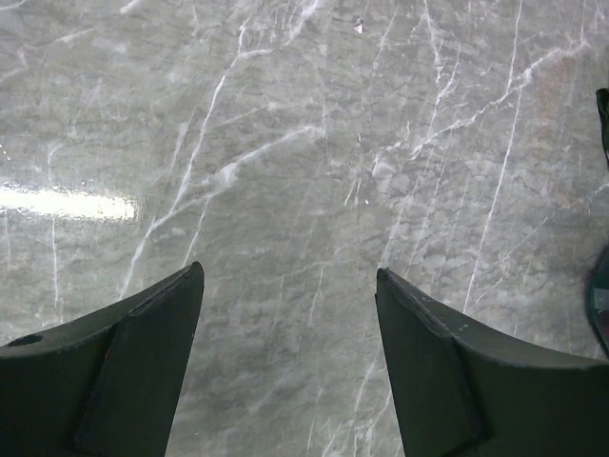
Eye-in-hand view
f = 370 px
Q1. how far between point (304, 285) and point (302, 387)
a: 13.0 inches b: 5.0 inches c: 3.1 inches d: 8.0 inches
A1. c

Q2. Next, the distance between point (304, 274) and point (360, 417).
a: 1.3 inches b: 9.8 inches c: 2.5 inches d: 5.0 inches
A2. d

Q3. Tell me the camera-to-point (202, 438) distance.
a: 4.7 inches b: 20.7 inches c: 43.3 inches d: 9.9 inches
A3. d

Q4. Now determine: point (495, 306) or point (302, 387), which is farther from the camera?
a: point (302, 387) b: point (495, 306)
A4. b

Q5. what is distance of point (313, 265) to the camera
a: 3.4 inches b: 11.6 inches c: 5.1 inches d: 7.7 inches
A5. b

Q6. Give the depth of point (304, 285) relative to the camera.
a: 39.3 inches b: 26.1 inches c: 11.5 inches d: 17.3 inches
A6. c

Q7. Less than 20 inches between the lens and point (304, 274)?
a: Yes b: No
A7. a

